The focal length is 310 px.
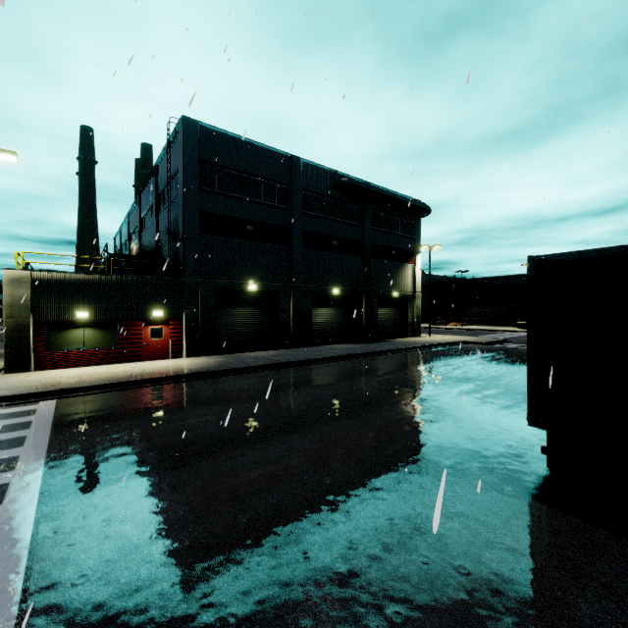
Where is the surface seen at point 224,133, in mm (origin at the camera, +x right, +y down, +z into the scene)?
(-6040, -12114, 21125)

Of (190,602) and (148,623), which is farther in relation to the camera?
(190,602)

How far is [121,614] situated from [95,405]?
902 centimetres

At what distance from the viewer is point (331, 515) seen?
4.83 metres

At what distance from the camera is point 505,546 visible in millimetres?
4191

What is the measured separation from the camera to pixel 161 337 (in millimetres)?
18938

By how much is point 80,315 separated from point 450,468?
59.7 ft

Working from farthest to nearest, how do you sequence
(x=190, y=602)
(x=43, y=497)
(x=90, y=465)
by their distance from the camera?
(x=90, y=465), (x=43, y=497), (x=190, y=602)

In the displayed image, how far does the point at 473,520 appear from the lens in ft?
15.4

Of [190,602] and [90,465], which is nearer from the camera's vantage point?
[190,602]

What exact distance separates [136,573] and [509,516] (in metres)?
5.21

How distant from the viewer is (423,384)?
44.1 ft

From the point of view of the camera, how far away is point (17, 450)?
7129 mm

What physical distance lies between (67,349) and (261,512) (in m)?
16.5

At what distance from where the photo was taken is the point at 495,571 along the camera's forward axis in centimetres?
378

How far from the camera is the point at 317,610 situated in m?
3.30

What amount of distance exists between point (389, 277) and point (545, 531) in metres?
28.3

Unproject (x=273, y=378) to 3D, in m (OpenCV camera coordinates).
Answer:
(-1.91, 3.02, 14.75)

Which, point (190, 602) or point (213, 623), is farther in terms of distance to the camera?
point (190, 602)

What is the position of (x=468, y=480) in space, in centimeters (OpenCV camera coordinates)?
(286, 308, 582)

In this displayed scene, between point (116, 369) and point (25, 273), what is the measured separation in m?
6.16

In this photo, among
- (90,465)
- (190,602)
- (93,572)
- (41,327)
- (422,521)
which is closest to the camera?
(190,602)

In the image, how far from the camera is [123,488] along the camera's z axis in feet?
18.4
